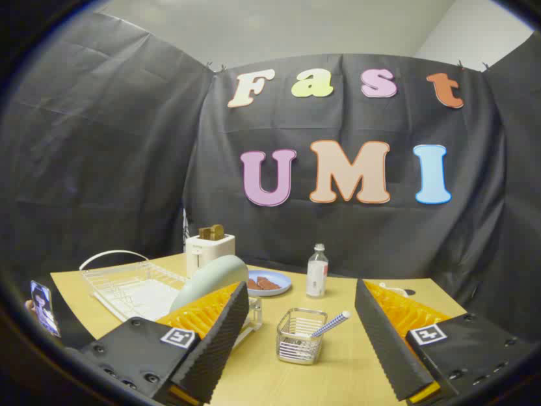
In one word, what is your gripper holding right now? Nothing
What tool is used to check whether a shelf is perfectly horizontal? A spirit level
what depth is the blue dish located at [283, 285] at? 67.1cm
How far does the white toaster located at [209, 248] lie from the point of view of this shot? 65.3cm
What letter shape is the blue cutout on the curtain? The letter I
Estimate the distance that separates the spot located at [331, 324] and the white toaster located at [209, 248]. 50.7cm
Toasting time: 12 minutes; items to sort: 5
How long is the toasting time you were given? 12 minutes
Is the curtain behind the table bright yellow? No, it's black.
